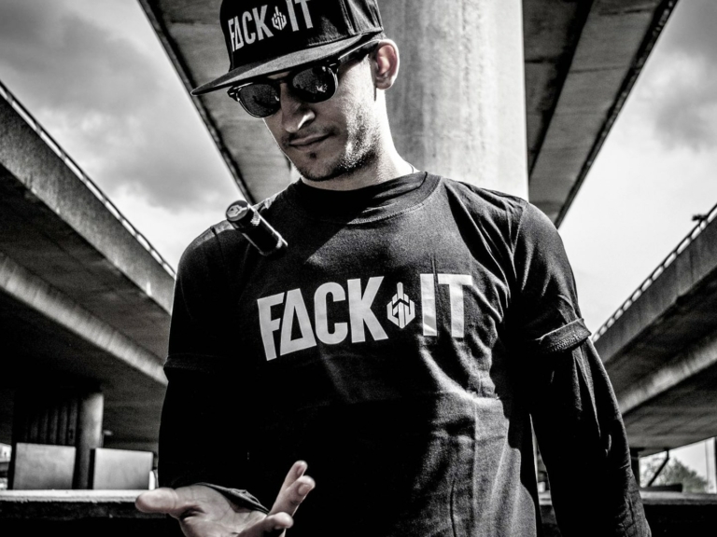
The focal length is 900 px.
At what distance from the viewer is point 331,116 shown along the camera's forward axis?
228cm

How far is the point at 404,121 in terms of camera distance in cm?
440

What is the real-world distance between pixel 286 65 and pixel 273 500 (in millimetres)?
1045

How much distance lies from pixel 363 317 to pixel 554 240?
59cm

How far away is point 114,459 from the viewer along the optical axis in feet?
18.2

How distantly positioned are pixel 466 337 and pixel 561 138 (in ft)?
64.6

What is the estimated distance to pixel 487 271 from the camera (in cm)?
222

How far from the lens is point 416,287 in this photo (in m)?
2.14

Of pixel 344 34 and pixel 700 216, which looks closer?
pixel 344 34

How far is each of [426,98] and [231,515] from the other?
2.88 meters

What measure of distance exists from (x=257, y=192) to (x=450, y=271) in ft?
71.3

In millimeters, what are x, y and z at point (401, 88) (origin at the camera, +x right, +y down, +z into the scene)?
(217, -902, 4493)

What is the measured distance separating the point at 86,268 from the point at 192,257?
18.5 m

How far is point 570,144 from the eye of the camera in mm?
21351

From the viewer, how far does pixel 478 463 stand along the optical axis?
206 centimetres

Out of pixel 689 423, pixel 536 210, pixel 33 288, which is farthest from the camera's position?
pixel 689 423

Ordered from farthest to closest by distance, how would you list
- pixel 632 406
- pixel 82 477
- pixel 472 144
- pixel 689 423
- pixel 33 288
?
pixel 689 423
pixel 632 406
pixel 82 477
pixel 33 288
pixel 472 144

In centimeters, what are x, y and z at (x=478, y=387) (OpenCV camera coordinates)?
(28, 28, 213)

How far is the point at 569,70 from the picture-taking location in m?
18.1

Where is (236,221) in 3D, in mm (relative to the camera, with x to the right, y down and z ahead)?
(-279, -108, 2072)

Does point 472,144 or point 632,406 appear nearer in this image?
point 472,144

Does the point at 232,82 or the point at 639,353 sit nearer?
the point at 232,82

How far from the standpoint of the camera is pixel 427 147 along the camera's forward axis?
4350mm
